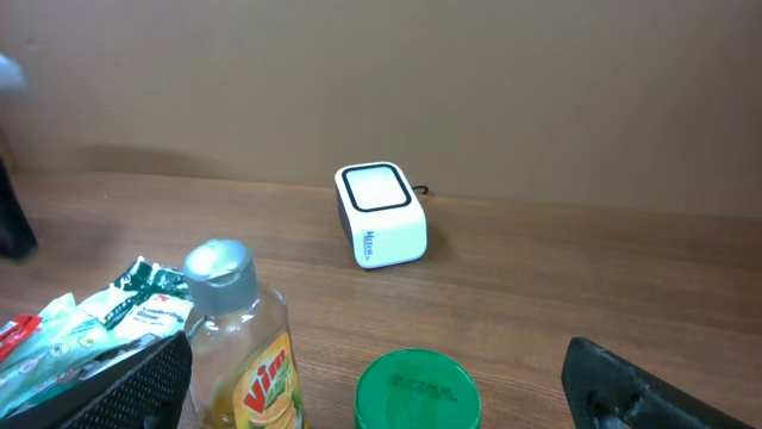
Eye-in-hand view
If I poke the right side of the green-lidded jar, as seen in the image, does it move closer to the bottle at (244, 379)?

yes

If a vertical line swept across the image from left to right, which would it hit last: the green-lidded jar or the bottle at (244, 379)?

the green-lidded jar

